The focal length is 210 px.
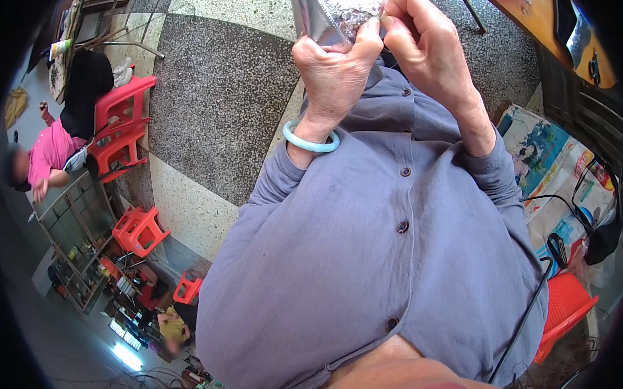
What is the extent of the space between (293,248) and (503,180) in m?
0.27

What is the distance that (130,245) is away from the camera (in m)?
1.52

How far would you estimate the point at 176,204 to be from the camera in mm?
1623

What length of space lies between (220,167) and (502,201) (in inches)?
53.49

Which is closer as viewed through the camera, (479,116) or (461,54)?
(461,54)

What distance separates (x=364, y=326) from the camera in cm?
12.2

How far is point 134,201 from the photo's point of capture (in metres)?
1.88

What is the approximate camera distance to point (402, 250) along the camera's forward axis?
153 mm

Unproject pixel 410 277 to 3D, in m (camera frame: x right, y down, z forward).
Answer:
(0.071, 0.059, 0.131)

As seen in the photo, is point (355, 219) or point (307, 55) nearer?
point (307, 55)

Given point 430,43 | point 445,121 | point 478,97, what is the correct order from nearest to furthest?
1. point 430,43
2. point 478,97
3. point 445,121

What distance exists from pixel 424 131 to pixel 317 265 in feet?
0.70

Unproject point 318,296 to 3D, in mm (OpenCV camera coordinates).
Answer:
(5, 78, 147)

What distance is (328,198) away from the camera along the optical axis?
199 mm

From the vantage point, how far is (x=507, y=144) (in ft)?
1.79

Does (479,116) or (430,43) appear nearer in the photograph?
(430,43)

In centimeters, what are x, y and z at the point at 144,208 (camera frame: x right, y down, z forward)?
(-187.7, 14.9, 182.4)

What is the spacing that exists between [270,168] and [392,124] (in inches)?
6.73

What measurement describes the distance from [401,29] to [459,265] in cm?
19.7

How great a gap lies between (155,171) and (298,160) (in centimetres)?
180.6

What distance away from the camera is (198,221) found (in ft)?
5.46

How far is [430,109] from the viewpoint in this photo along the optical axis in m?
0.25

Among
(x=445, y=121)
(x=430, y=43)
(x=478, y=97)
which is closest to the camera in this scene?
(x=430, y=43)
